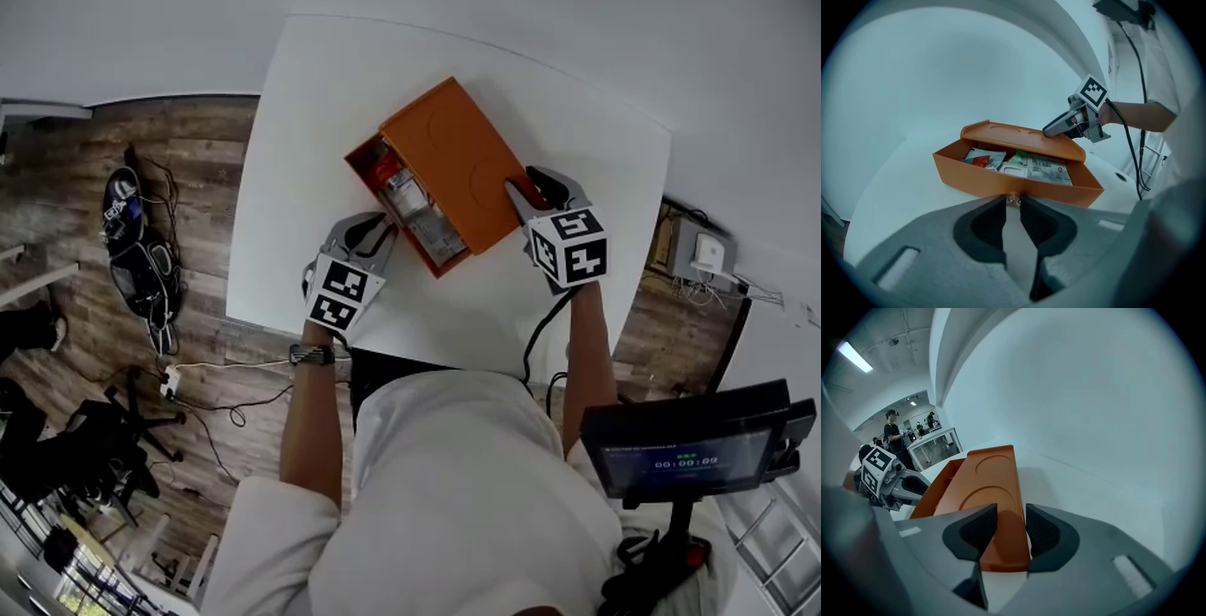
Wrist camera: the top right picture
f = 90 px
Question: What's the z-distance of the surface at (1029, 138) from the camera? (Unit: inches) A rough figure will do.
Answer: ~7 inches

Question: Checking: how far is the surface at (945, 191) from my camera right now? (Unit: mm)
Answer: ~142 millimetres

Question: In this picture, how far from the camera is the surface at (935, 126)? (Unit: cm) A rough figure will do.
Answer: ~29 centimetres

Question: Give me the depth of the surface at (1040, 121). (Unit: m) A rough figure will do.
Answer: ~0.57 metres

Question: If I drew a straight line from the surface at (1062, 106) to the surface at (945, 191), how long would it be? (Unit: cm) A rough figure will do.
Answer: ~81 centimetres

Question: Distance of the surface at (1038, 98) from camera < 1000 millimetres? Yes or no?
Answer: Yes

